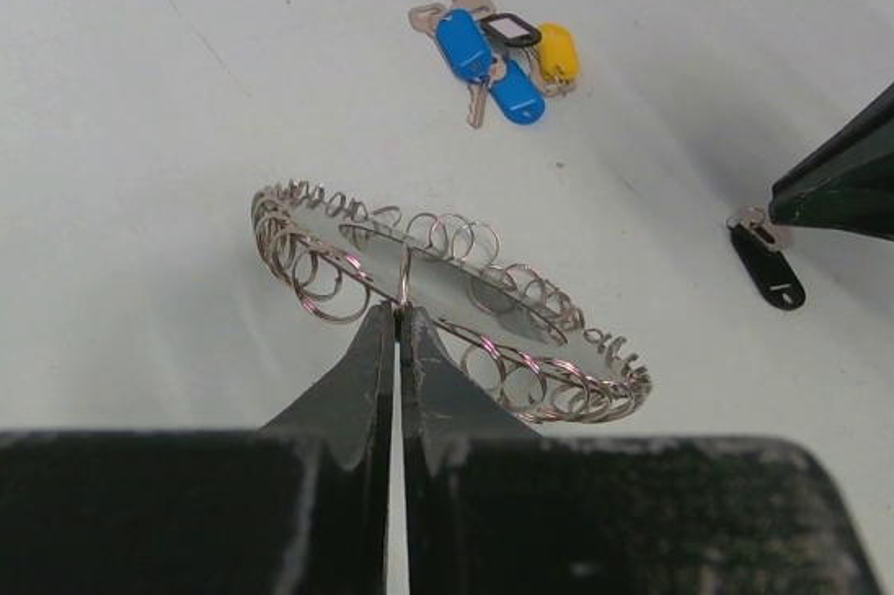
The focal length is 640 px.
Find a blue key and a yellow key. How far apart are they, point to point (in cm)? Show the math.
Blue key: pixel (459, 38), depth ≈ 34.9 cm
Yellow key: pixel (560, 64), depth ≈ 35.2 cm
Difference in the image plane ≈ 5.8 cm
Depth difference = 35.2 − 34.9 = 0.3 cm
Straight-line distance = √(difference in the image plane² + depth difference²) = √(5.8² + 0.3²) = 5.8 cm
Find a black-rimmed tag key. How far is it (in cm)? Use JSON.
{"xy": [503, 26], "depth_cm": 36.1}
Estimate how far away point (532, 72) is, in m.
0.355
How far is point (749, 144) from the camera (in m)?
0.346
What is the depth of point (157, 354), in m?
0.249
